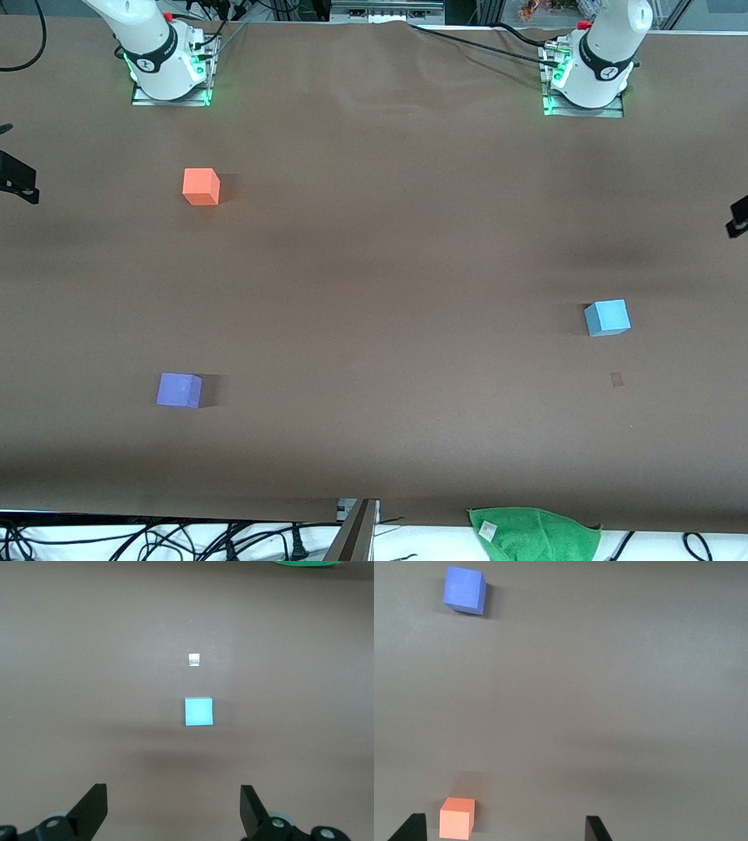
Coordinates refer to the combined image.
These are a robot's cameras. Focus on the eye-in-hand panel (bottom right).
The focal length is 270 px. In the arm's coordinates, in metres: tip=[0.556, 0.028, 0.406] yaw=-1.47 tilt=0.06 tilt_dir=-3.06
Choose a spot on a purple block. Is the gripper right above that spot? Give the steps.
Purple block: pixel (465, 590)
Where the gripper would land: (519, 717)
Offset right in the picture ≈ -0.088 m
Offset up in the picture ≈ 0.233 m
Picture right, in the arm's axes = (cos(yaw), sin(yaw)) = (cos(-1.47), sin(-1.47)) = (0.101, -0.995)
Picture up, in the arm's axes = (-sin(yaw), cos(yaw)) = (0.995, 0.101)
Move = offset right · picture right + offset up · picture up = -0.088 · (0.101, -0.995) + 0.233 · (0.995, 0.101) = (0.223, 0.111) m
Goal = tip + move = (0.556, 0.028) + (0.223, 0.111) = (0.779, 0.139) m
Length of the move = √(0.223² + 0.111²) = 0.249 m
Lined up (within 0.02 m)? 0.249 ≥ 0.02, so no
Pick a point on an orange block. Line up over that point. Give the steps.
Orange block: pixel (456, 818)
Where the gripper would land: (519, 717)
Offset right in the picture ≈ -0.131 m
Offset up in the picture ≈ -0.199 m
Picture right, in the arm's axes = (cos(yaw), sin(yaw)) = (cos(-1.47), sin(-1.47)) = (0.101, -0.995)
Picture up, in the arm's axes = (-sin(yaw), cos(yaw)) = (0.995, 0.101)
Move = offset right · picture right + offset up · picture up = -0.131 · (0.101, -0.995) + (-0.199) · (0.995, 0.101) = (-0.211, 0.110) m
Goal = tip + move = (0.556, 0.028) + (-0.211, 0.110) = (0.345, 0.138) m
Length of the move = √((-0.211)² + 0.110²) = 0.238 m
Lined up before moving (within 0.02 m)? 0.238 ≥ 0.02, so no
